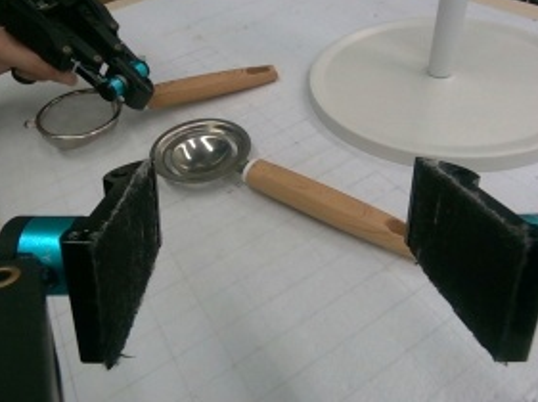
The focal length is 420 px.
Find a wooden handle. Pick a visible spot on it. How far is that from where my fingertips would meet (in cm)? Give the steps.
Where the fingertips would meet: at (274, 195), depth: about 11.2 cm
Wooden handle: at (324, 203), depth: about 24.1 cm
Forward = object depth - fingertip depth = 24.1 - 11.2 = 12.9 cm
Right of the fingertips: about 3.9 cm
Down from the fingertips: about 1.2 cm
Distance = sqrt(forward^2 + right^2 + down^2) = sqrt(12.9^2 + 3.9^2 + 1.2^2) = 13.5 cm
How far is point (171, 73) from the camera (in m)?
0.419
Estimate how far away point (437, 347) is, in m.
0.190
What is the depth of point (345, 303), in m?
0.212
